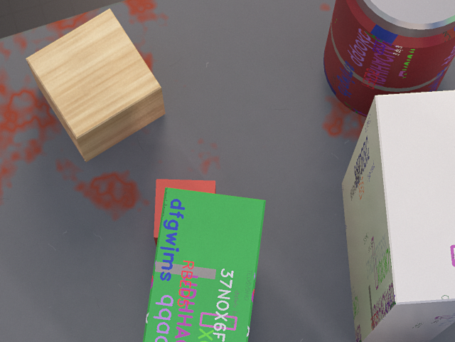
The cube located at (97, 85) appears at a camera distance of 713 mm.
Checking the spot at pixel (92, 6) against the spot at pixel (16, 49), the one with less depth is the spot at pixel (16, 49).
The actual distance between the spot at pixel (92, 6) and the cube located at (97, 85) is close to 838 mm.
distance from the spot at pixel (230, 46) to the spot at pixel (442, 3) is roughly 180 mm
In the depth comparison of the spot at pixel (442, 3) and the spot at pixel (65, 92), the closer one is the spot at pixel (442, 3).
